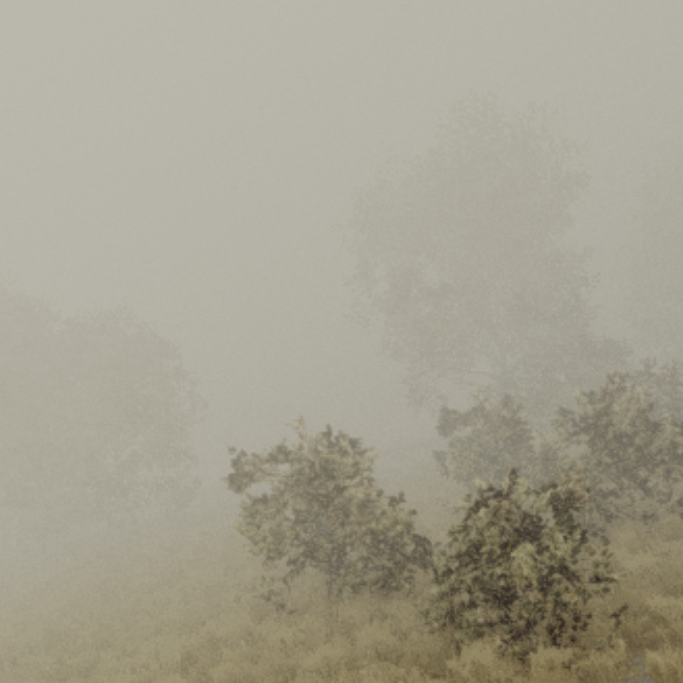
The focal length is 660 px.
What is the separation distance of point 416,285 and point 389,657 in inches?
1004

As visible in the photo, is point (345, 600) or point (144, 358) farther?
point (144, 358)

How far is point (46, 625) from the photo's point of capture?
599 inches

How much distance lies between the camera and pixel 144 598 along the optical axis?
49.1ft

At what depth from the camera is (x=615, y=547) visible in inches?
498

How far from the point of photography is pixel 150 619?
498 inches

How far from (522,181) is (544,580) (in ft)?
88.6

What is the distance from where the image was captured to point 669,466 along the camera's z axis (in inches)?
597

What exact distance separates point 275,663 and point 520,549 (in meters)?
4.17

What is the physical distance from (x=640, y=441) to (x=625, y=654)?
764 centimetres

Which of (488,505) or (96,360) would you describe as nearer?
(488,505)

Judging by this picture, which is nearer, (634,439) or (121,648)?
(121,648)

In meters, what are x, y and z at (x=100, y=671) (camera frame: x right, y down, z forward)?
(-3.94, 5.41, 9.92)

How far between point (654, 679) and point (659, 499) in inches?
373

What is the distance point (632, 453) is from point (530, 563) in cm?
684

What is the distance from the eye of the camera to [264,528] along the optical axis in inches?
471

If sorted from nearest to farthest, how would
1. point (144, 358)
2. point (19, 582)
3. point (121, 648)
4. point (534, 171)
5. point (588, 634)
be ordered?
point (588, 634) < point (121, 648) < point (19, 582) < point (144, 358) < point (534, 171)

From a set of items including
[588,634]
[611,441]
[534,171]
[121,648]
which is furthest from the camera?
[534,171]
